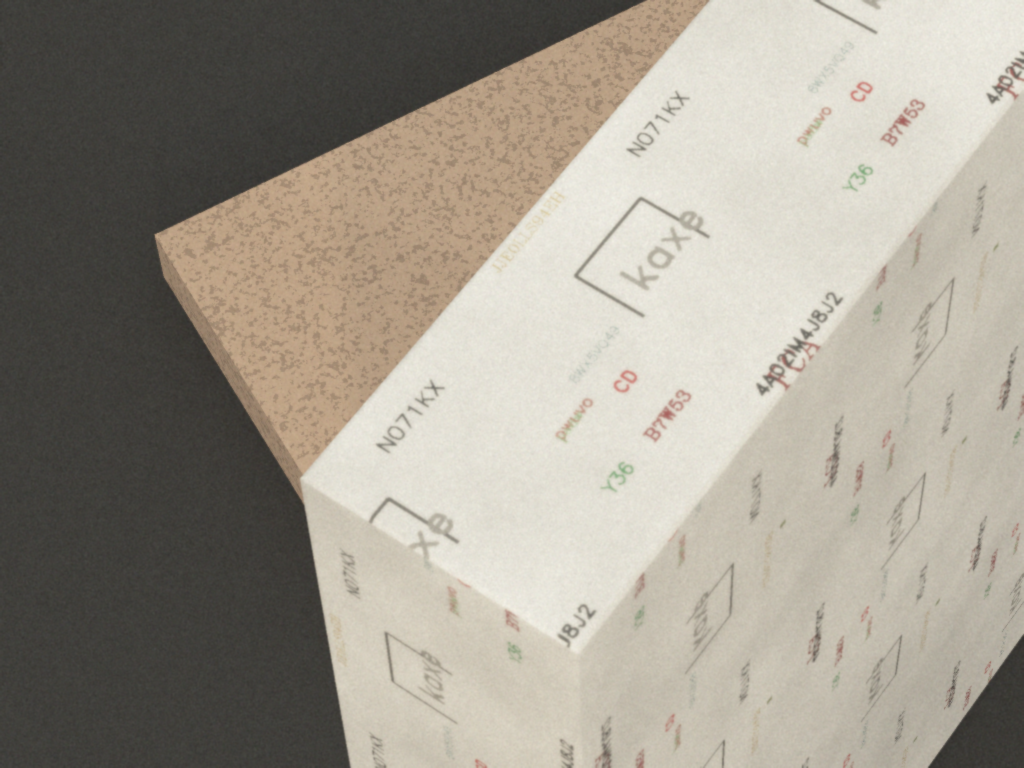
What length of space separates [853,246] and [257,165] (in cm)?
40.7

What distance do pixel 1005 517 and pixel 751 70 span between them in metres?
0.211

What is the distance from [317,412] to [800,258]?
1.087 feet

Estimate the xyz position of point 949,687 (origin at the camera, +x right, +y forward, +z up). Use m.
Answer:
(0.107, 0.823, -0.074)

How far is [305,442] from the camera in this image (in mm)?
884

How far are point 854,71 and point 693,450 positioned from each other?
0.271 feet

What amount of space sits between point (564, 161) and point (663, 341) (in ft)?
1.199

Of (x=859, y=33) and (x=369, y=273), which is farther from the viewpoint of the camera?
(x=369, y=273)

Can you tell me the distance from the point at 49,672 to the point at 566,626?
1.192ft

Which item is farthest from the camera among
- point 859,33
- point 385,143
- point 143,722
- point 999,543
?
point 385,143

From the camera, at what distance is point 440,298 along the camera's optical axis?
906mm

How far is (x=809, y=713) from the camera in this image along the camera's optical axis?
70.4 cm

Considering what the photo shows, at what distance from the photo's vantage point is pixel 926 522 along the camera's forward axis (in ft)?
2.314

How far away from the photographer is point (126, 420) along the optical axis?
916 millimetres

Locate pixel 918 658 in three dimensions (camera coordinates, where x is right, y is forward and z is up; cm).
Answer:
(9.3, 77.2, -6.3)

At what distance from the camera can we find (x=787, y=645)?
65.6cm

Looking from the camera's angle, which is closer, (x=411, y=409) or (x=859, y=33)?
(x=411, y=409)

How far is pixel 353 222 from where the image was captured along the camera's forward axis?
3.016 feet

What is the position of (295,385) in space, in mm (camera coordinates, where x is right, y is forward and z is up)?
(-57, 893, 0)

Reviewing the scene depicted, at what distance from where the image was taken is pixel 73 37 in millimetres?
984

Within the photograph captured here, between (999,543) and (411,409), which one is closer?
(411,409)

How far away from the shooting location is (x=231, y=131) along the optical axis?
3.164ft

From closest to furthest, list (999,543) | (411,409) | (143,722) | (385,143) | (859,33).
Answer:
(411,409)
(859,33)
(999,543)
(143,722)
(385,143)
